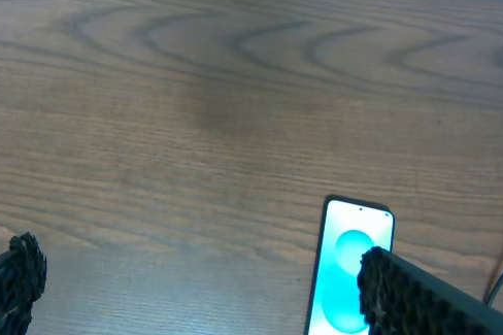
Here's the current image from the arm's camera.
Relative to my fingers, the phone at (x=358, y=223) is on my right.
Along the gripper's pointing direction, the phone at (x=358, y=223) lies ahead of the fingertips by 21 cm.
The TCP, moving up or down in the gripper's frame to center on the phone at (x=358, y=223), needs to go 15 cm down.
